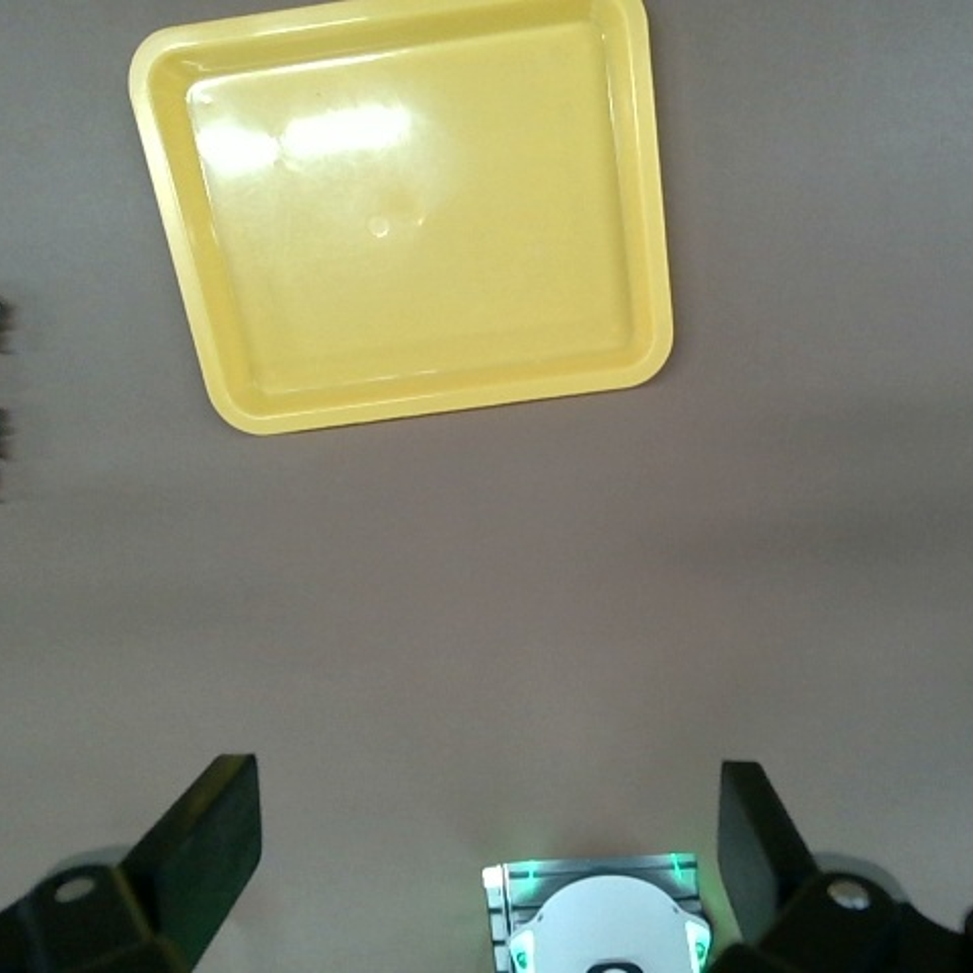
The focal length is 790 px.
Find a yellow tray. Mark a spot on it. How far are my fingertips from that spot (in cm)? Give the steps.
Where the fingertips would meet: pixel (496, 775), depth ≈ 16.4 cm
Yellow tray: pixel (410, 187), depth ≈ 54.5 cm
Ahead = object depth − fingertip depth = 54.5 − 16.4 = 38.1 cm
Right of the fingertips ≈ -8.5 cm
Down from the fingertips ≈ -27.1 cm
Straight-line distance = √(ahead² + right² + down²) = √(38.1² + (-8.5)² + (-27.1)²) = 47.5 cm
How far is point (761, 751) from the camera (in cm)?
67.6
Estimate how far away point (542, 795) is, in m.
0.691
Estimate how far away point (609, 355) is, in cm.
57.3
